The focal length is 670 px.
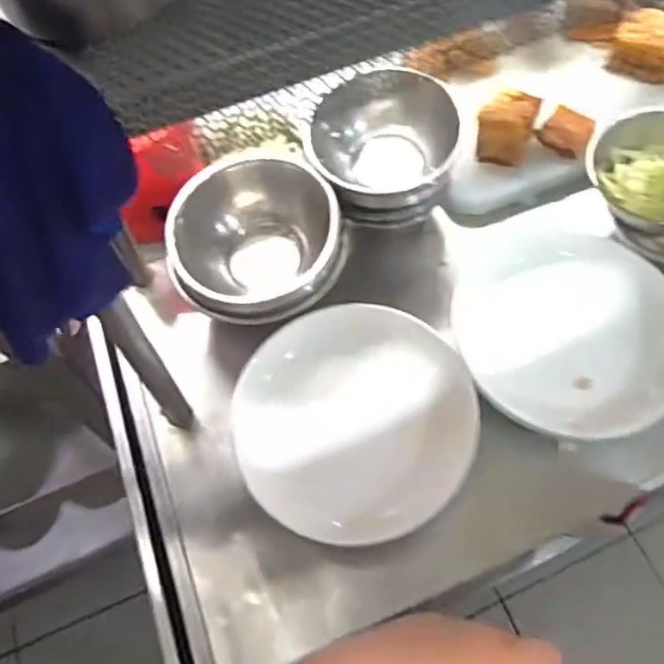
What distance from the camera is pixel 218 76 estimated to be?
1.119ft

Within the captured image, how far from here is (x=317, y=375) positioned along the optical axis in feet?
2.209

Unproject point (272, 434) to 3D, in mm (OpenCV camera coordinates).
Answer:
(-56, 92, 653)

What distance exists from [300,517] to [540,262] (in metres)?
0.371

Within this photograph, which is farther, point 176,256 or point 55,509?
point 55,509

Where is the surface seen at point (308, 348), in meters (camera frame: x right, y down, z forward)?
(-0.022, 0.011, 0.676)

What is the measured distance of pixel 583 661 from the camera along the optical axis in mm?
1289

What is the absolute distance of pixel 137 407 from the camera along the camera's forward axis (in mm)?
714

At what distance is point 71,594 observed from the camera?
4.453 ft

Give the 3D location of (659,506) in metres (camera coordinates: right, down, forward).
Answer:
(0.637, 0.328, 1.329)

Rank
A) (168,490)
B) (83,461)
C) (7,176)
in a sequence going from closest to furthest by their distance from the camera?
1. (7,176)
2. (168,490)
3. (83,461)

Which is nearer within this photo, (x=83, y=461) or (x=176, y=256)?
(x=176, y=256)

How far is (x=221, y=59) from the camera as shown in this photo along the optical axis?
1.122ft

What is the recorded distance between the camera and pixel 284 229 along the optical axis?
733 mm

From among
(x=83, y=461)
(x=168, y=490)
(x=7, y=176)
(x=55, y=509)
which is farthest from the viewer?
(x=55, y=509)

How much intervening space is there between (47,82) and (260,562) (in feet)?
1.527

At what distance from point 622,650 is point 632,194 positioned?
3.217 feet

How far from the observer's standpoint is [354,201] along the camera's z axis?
704 mm

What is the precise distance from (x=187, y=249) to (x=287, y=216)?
0.108 metres

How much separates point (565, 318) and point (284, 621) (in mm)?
404

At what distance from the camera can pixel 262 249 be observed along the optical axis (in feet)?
2.453

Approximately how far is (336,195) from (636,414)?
1.184 feet

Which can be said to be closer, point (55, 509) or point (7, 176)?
point (7, 176)
